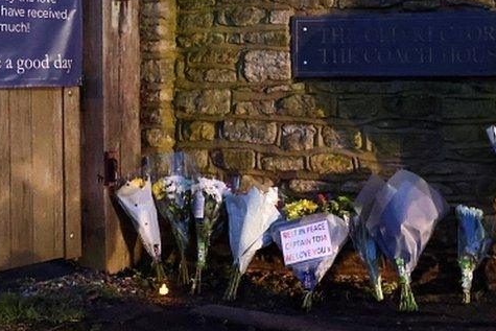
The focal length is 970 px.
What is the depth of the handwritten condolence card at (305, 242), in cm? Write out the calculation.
Opposite edges: (280, 248), (331, 236)
Real size ≈ 27.4 cm
Apparent size = sqrt((331 - 280)^2 + (248 - 236)^2) = 52 px
Distance from the camera = focal length * real size / apparent size = 970 * 27.4 / 52 = 511.1 cm
